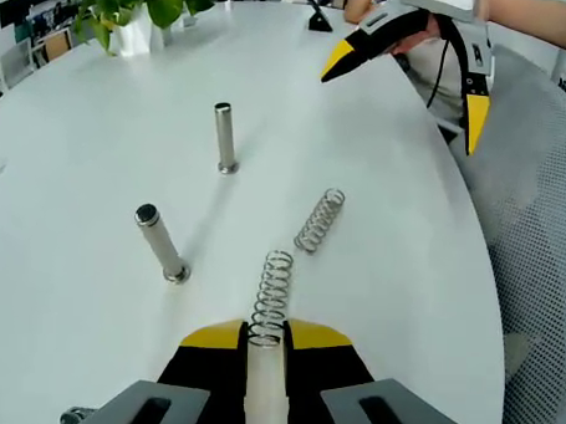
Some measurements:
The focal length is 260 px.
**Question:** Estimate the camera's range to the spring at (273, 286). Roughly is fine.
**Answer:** 6 in

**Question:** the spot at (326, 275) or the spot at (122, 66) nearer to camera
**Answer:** The spot at (326, 275)

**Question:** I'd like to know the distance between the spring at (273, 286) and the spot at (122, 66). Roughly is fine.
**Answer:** 21 in

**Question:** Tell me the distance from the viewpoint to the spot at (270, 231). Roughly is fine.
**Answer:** 7 in

